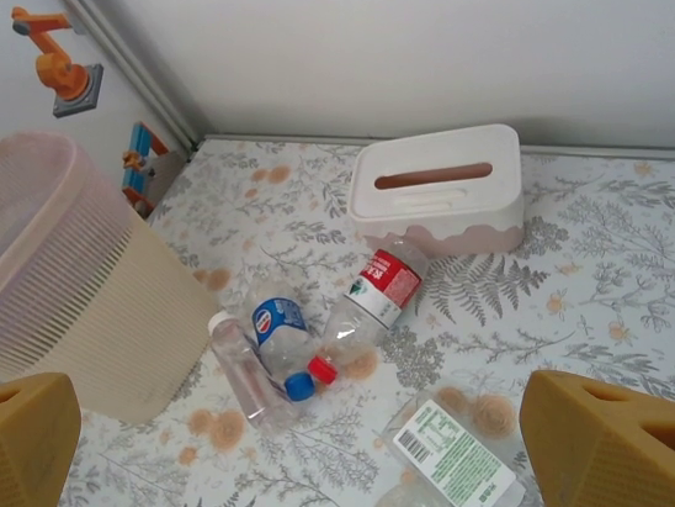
(1) Sorting by position in the frame with the highest in the image listed first, which of the red-label bottle @ [376, 291] or the green-label bottle @ [456, 461] comes first?
(A) the green-label bottle
(B) the red-label bottle
Solution: B
(2) Suppose you trimmed away the left half of the picture. Would most of the bin @ [25, 272] remain?
(A) yes
(B) no
Solution: B
